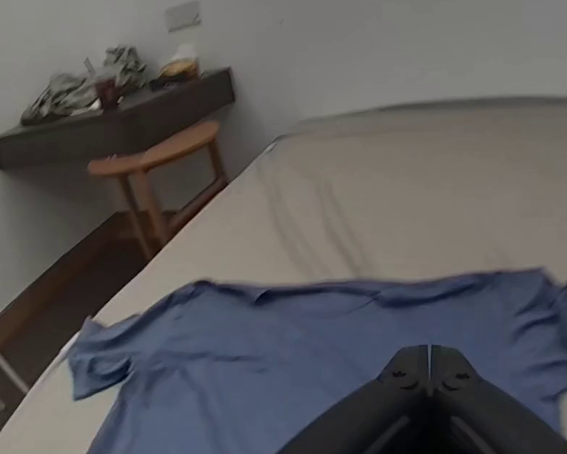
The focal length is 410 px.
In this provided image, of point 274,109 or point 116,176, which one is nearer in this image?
point 116,176

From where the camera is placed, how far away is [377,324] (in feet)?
1.709

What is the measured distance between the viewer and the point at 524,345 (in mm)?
406

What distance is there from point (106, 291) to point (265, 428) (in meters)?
1.571

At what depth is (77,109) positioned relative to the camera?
54.18 inches

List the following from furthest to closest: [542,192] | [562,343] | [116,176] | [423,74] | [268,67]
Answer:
[268,67]
[423,74]
[116,176]
[542,192]
[562,343]

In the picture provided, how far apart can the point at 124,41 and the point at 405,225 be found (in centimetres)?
161.3

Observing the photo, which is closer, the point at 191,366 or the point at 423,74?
the point at 191,366

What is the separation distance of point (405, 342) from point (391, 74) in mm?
1136

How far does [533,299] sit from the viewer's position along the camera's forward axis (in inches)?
17.74

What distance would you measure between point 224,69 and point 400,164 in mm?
911

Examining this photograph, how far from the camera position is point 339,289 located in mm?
599

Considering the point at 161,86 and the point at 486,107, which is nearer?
the point at 486,107

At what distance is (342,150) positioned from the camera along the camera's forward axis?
1.138 metres

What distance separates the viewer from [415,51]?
50.38 inches

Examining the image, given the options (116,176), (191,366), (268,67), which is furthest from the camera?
(268,67)

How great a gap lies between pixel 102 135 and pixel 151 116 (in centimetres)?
16.7

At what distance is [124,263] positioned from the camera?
1970mm

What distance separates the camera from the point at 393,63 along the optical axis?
1330 millimetres

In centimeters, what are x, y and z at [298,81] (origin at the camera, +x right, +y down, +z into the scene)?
(3.9, -54.2, 150.1)

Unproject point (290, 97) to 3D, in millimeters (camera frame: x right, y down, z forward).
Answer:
(10, -492, 1548)

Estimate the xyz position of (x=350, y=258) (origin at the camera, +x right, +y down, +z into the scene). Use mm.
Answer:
(106, 52, 667)

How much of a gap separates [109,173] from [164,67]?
1.746 feet
